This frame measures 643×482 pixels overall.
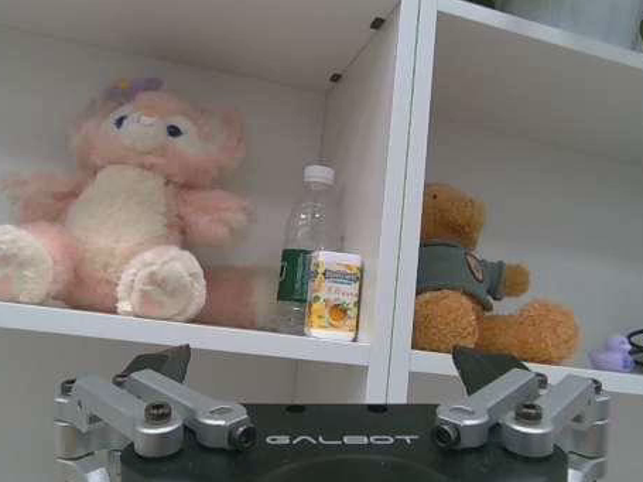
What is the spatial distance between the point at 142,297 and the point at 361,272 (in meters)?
0.20

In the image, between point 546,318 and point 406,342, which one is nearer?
point 406,342

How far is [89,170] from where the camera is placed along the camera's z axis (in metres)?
0.57

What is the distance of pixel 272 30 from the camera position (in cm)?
60.0

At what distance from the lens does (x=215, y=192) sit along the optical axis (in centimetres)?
57.1

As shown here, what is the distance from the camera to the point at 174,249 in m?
0.46

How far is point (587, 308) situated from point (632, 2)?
1.384 ft

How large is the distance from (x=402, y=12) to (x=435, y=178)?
298mm

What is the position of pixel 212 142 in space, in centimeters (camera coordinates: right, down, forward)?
(-12.0, -11.0, 60.8)

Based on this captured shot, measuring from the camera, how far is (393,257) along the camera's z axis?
0.49m

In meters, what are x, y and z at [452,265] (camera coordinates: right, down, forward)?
(0.151, 0.027, 0.642)

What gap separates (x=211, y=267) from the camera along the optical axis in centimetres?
64.6

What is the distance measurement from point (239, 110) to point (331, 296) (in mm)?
319

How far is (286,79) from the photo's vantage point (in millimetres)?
715

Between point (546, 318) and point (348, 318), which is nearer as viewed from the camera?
point (348, 318)

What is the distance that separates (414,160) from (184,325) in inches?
9.94

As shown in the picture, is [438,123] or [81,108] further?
[438,123]

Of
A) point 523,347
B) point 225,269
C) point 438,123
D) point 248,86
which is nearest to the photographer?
point 523,347

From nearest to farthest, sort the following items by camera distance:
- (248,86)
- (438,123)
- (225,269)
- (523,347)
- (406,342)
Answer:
1. (406,342)
2. (523,347)
3. (225,269)
4. (248,86)
5. (438,123)

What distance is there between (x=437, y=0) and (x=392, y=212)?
0.721ft

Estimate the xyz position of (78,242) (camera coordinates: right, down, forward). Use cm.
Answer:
(-22.7, 0.1, 50.6)

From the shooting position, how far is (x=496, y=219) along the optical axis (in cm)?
80.3

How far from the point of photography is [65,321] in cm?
40.8
